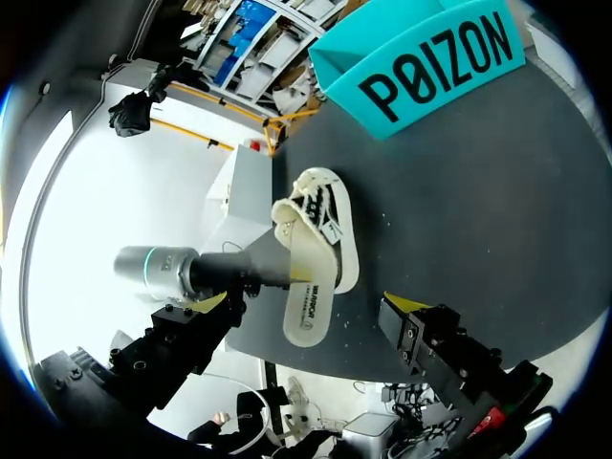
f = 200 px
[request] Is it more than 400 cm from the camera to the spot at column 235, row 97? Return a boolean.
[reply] False
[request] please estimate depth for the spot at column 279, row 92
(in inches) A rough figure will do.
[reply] 82 in
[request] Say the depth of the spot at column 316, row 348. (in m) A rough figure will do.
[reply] 0.34 m
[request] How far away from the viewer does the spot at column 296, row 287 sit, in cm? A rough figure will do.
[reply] 30 cm
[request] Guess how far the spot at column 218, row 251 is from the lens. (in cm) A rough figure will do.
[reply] 69 cm
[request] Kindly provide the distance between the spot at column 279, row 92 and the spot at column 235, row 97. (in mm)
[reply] 548 mm
